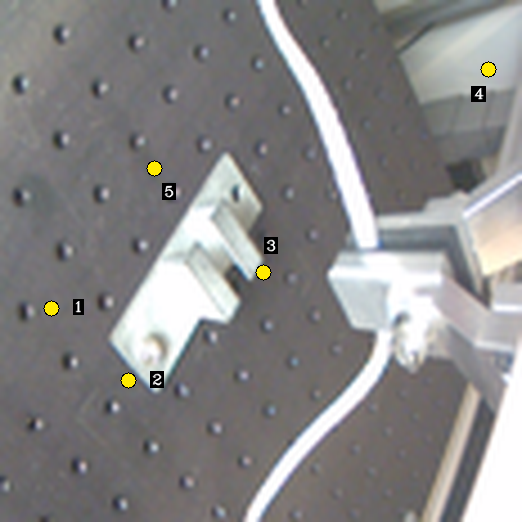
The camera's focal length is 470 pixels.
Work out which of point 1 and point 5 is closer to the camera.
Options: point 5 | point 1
point 1
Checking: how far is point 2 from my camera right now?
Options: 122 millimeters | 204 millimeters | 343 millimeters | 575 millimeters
204 millimeters
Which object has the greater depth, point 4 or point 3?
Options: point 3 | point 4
point 4
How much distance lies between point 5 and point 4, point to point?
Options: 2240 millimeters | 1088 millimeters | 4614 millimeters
1088 millimeters
